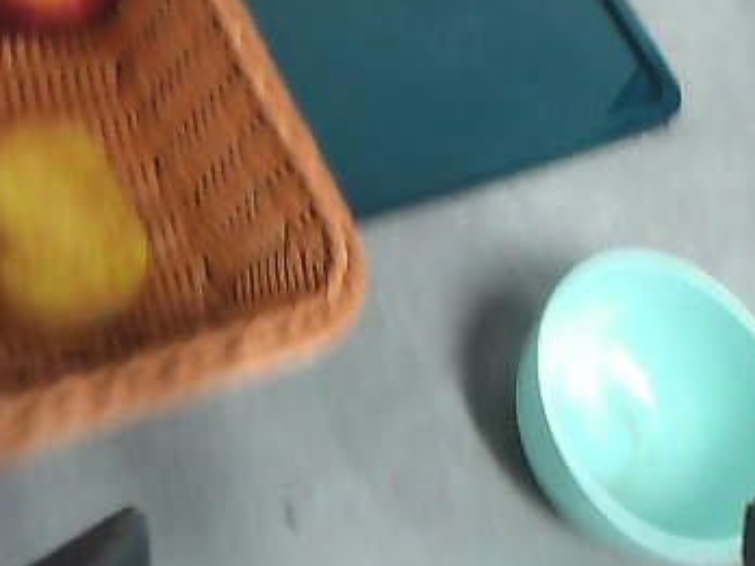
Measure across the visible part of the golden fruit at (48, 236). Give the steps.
Real span ≈ 6.6 cm
Opposite edges: (2, 128), (87, 326)
Span in pixels = √((87 - 2)² + (326 - 128)²) = 215 px
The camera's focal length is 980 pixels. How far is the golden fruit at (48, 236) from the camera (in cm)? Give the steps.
Depth = focal length · real span / span in pixels = 980 · 6.6 / 215 = 30.1 cm
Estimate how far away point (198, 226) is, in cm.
37.1
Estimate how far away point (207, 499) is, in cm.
34.2
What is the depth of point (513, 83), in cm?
49.3
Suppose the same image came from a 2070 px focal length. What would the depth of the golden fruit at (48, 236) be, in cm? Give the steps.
Depth = focal length · real span / span in pixels = 2070 · 6.6 / 215 = 63.5 cm
